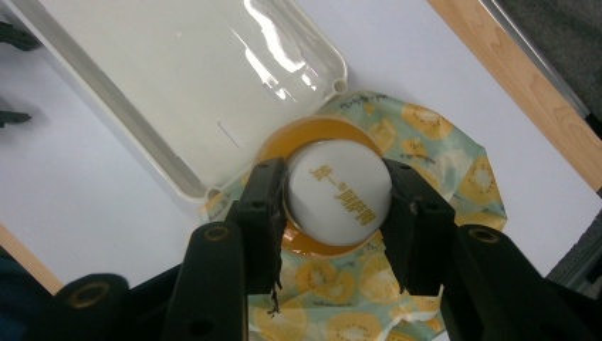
- With the gripper camera view in mind, would the white cap near column 337, row 199 be narrower than 7 cm? Return JSON.
- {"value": true}
- Vertically in the frame, which direction is the white cap near column 337, row 199 from the fruit-printed cloth bag near column 344, row 303: down or up? Return JSON.
- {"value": "up"}
- Quick one: is the fruit-printed cloth bag near column 344, row 303 closer to the lens than the white cap near column 337, row 199, or farther? Return JSON.
- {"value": "farther"}
